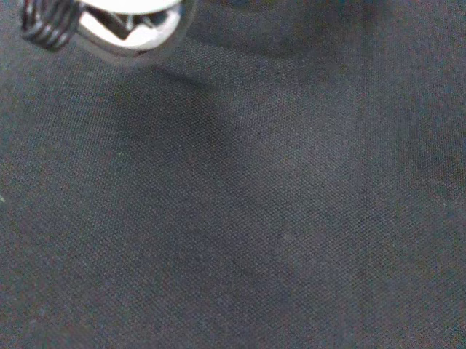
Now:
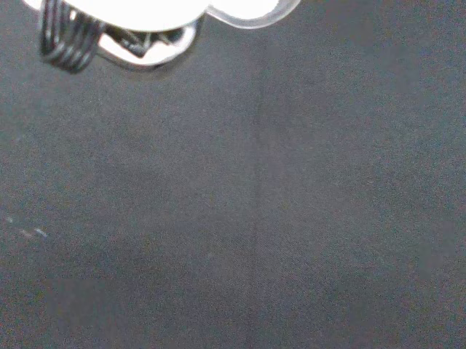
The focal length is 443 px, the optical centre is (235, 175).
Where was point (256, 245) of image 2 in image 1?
[364, 224]
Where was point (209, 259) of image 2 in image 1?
[281, 248]
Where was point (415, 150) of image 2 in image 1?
out of view
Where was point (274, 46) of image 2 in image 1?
out of view
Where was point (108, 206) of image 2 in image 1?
[111, 156]
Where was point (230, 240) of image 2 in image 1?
[317, 215]
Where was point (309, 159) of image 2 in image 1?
[450, 79]
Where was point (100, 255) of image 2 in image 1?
[95, 238]
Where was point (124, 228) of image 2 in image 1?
[136, 193]
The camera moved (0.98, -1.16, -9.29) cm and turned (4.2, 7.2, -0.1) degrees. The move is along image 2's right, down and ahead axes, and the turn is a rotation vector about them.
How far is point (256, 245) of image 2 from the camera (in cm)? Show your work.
In image 1: (364, 224)
Lens distortion: small
With the camera's turn undone = (364, 224) rotated by (-4.2, -7.2, 0.1) degrees = (306, 256)
Shift in x = 306 - 256 = 50 px
Pixels from centre = 306 - 235 = 71 px
Depth = (focal length * move right - pixels from centre * move ahead) / shift = (443 * 0.98 - 71 * (-9.29)) / 50 = (434.14 - (-659.59)) / 50 = 1093.73 / 50 = 21.9 cm
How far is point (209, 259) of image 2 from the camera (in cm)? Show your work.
In image 1: (281, 248)
Lens distortion: small
With the camera's turn undone = (281, 248) rotated by (-4.2, -7.2, 0.1) degrees = (225, 281)
Shift in y = 281 - 259 = 22 px
Pixels from centre = 281 - 175 = 106 px
Depth = (focal length * move down - pixels from centre * move ahead) / shift = (443 * (-1.16) - 106 * (-9.29)) / 22 = (-513.88 - (-984.74)) / 22 = 470.86 / 22 = 21.4 cm
